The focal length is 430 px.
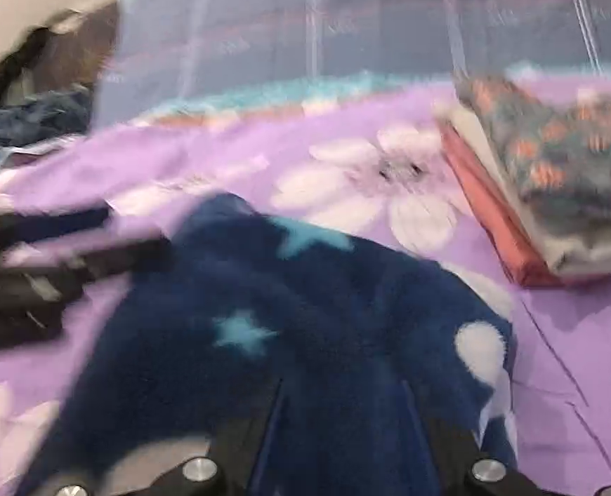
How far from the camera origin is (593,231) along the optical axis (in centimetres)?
22.0

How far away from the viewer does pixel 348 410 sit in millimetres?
133

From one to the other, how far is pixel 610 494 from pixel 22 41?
66.72 inches

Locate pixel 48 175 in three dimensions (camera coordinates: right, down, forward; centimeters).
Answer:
(-51.7, -15.4, 74.6)

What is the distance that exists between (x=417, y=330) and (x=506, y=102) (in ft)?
0.78

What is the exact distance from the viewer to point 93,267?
206 millimetres

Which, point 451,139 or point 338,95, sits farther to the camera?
point 338,95

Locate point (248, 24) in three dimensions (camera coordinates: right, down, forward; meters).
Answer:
(-0.144, -0.536, 0.927)

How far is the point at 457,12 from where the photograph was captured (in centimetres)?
81.7

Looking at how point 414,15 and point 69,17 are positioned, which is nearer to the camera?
point 414,15

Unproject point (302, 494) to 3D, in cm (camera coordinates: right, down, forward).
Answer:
(-0.2, 7.4, 11.5)

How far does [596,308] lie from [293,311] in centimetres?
18.5

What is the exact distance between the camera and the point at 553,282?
9.55 inches

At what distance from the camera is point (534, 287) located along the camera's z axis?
0.24m

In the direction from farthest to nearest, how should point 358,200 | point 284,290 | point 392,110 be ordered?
point 392,110, point 358,200, point 284,290

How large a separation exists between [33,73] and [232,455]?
160.3 cm

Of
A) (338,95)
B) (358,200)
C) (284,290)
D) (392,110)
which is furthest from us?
(338,95)

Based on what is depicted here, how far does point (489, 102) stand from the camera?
0.32 meters

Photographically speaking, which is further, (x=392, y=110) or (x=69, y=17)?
(x=69, y=17)

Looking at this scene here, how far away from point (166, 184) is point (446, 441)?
593mm

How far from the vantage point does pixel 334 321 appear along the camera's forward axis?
0.17 metres

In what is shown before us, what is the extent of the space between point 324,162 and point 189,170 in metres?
0.33

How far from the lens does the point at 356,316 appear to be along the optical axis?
16.8 centimetres
